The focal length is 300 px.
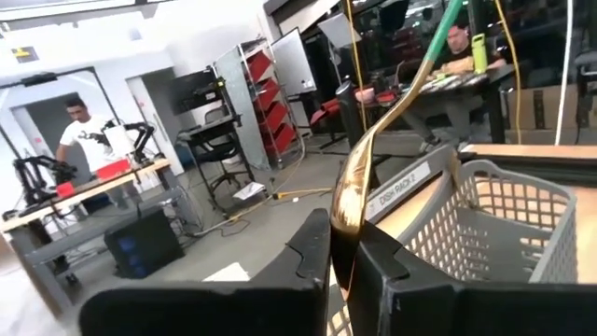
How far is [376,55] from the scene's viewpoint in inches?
163.56

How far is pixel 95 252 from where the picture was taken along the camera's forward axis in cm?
280.1

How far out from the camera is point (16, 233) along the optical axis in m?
2.40

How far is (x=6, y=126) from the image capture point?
9.712ft

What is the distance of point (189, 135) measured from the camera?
3.17m

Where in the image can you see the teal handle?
(448, 21)

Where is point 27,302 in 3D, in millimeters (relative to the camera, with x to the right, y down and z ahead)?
(-2652, 1277, 2902)

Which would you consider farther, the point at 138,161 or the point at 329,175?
the point at 329,175

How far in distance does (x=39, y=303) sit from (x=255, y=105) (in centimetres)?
324.6

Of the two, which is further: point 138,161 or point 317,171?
point 317,171

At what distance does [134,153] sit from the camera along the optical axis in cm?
295.9

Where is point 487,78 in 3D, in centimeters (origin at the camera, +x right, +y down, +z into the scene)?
(131.5, -65.0, 211.6)

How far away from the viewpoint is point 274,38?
4836 mm

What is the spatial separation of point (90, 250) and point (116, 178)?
776mm

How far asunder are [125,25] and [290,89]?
2.34 meters

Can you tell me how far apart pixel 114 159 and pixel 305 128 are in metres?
3.10

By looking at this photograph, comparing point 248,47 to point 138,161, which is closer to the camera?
point 138,161

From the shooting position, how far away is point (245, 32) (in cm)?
447.1
